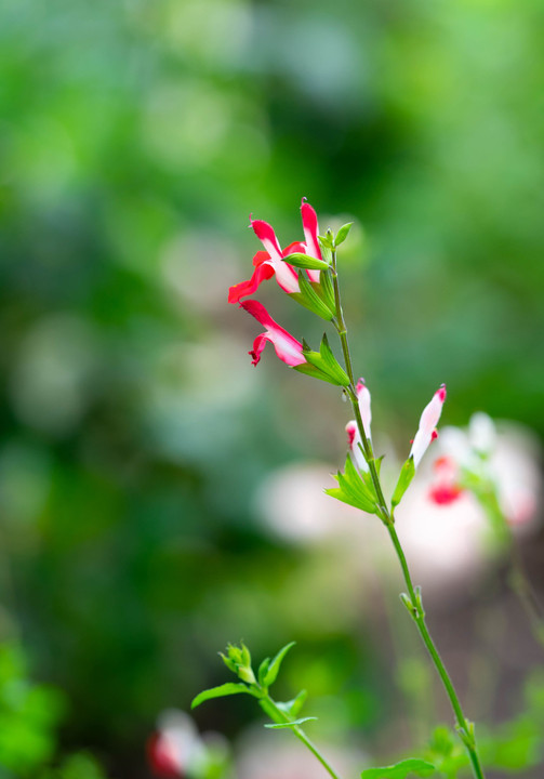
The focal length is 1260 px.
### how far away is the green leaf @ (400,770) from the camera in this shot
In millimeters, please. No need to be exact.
About 260 mm

